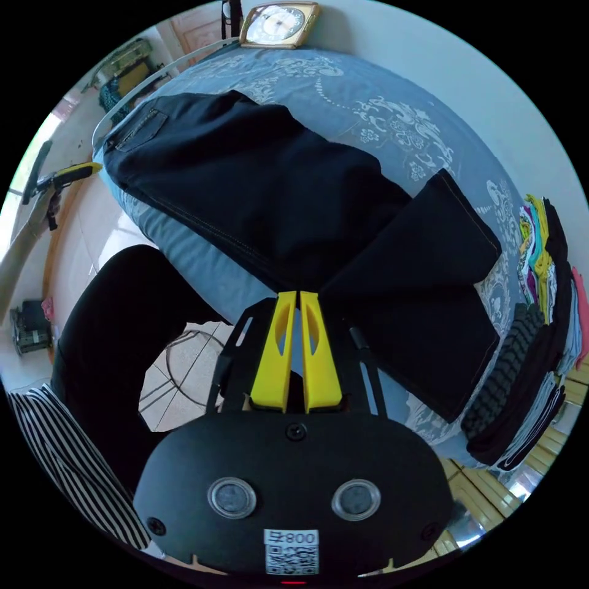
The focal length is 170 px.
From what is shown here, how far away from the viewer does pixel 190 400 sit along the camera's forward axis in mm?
1017

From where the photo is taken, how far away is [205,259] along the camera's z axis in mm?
225

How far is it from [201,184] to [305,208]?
6.87 inches

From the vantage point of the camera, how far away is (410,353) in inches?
8.77

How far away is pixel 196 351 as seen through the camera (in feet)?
3.290

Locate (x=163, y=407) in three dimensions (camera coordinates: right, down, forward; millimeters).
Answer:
(-1058, 834, 971)

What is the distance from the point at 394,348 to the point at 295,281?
0.170 m

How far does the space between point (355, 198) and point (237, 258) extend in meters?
0.195

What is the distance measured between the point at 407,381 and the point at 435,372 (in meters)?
0.058

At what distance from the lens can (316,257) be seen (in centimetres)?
22.4

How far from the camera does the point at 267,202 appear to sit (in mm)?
223

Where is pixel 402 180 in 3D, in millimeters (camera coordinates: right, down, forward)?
(192, -219, 237)

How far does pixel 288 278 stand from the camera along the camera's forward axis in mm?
221

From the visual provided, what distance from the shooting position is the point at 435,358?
221 millimetres

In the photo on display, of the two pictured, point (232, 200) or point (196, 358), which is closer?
point (232, 200)

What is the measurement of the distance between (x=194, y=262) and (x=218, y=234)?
0.183 ft

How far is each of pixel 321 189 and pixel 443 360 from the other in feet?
1.106

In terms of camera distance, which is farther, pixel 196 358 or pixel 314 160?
pixel 196 358

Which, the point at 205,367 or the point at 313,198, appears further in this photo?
the point at 205,367

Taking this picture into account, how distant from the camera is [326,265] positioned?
22.5 centimetres

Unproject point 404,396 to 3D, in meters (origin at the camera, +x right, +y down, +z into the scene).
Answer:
(0.177, 0.157, 0.230)
